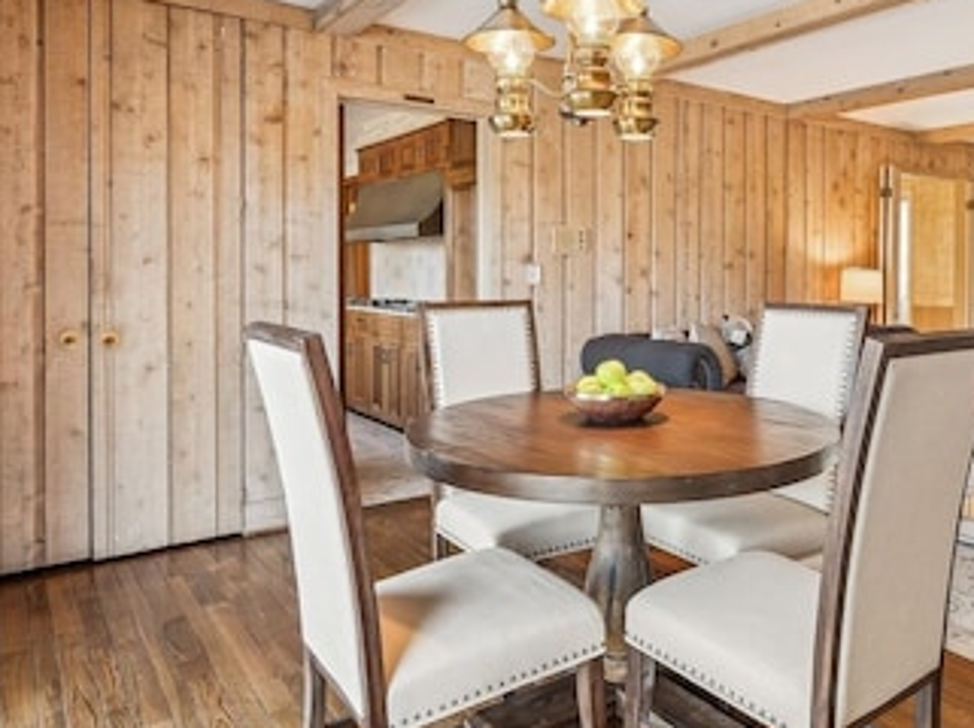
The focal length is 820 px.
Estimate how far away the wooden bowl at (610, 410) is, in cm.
217.2
